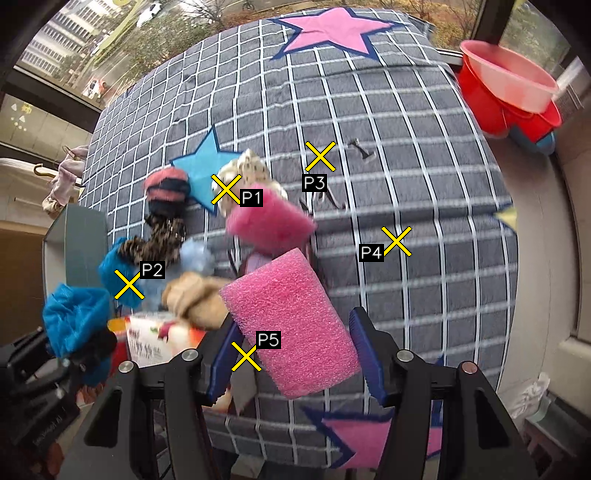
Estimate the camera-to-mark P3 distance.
9.1 inches, roughly.
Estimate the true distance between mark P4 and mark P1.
About 6.6 inches, straight-line.
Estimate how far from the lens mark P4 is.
Mark P4 sits about 8.1 inches away.
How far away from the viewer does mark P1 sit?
It's about 7.7 inches away.
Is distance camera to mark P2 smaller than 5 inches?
Nope
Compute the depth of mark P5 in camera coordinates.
It's about 8.5 inches away.
